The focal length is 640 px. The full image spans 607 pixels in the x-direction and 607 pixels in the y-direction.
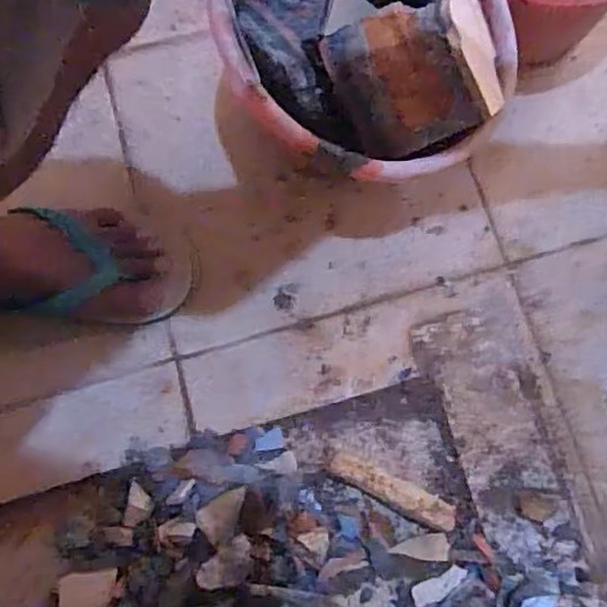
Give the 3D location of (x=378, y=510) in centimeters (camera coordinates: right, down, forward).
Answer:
(6.7, 18.6, 58.3)

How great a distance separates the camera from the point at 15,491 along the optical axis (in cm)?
58.1

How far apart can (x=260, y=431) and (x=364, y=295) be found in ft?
0.530

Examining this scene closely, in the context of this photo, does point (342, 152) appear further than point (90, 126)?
No

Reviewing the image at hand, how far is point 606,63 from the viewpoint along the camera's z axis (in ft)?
2.197

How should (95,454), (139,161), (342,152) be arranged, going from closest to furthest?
(342,152) → (95,454) → (139,161)

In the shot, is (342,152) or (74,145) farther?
(74,145)

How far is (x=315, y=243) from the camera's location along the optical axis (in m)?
0.635

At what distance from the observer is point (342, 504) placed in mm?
581

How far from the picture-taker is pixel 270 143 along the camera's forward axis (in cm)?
65.3

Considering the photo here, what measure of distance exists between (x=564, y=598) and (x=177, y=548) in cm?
33.7

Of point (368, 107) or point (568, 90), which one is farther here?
point (568, 90)

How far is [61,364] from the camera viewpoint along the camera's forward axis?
607mm

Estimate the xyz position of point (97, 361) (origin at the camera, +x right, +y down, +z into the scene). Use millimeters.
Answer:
(-190, 54, 606)

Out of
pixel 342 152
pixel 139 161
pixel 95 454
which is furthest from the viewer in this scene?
pixel 139 161

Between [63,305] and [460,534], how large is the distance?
40.8cm

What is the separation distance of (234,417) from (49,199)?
0.271m

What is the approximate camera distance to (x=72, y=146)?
0.649 meters

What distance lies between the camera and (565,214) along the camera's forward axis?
2.093ft

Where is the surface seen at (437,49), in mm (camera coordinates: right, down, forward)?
(98, -186, 465)

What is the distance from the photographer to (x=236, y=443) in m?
0.593

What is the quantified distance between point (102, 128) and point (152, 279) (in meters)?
0.174

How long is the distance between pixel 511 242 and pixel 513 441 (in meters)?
0.193
